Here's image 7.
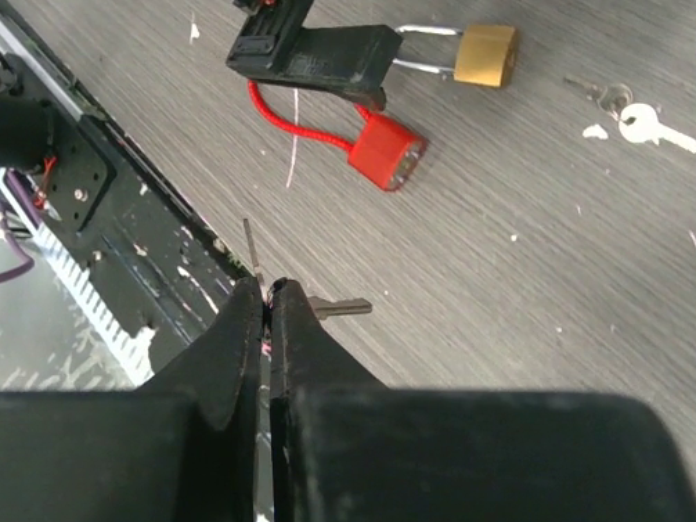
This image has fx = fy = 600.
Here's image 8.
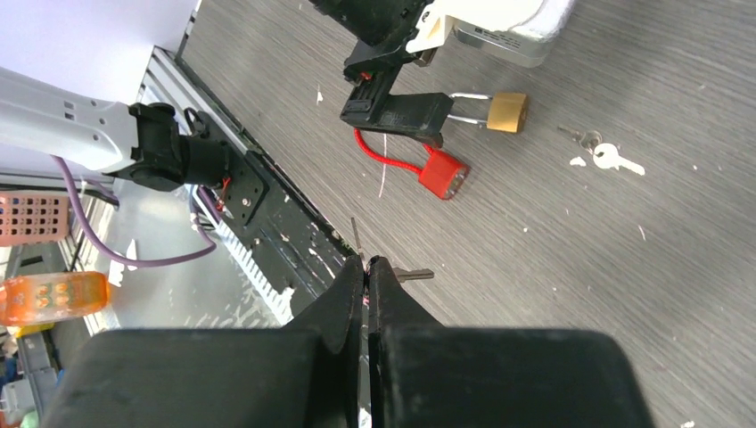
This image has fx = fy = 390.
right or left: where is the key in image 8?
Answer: right
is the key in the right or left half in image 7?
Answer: right
